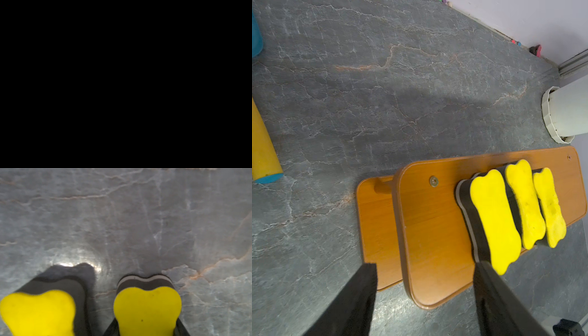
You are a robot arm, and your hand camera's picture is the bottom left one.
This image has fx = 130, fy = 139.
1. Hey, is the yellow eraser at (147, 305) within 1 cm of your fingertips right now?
No
